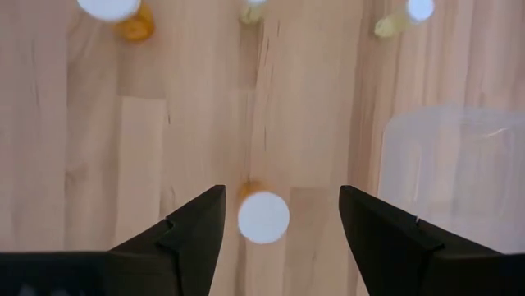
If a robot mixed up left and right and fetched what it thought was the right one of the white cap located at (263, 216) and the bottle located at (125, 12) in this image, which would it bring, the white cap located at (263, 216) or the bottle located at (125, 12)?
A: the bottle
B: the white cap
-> A
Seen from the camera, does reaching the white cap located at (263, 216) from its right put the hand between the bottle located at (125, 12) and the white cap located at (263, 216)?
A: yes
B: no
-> B
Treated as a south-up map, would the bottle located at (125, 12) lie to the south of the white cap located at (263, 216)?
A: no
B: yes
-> B
